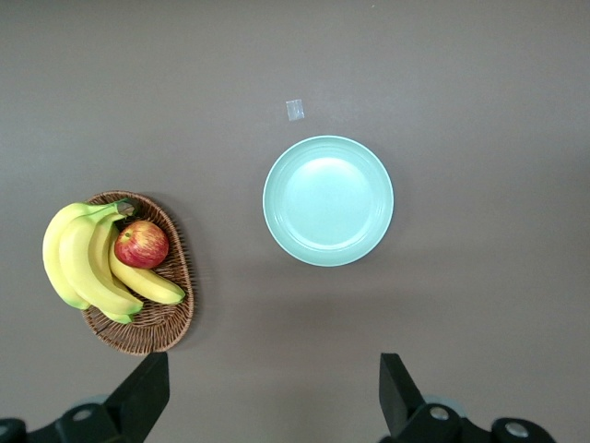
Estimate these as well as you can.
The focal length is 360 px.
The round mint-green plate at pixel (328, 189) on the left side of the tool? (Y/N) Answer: N.
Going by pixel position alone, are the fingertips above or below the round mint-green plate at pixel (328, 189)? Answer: Below.
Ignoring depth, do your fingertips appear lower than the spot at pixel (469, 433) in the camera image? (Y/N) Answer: N.
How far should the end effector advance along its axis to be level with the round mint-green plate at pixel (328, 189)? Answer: 15.7 in.
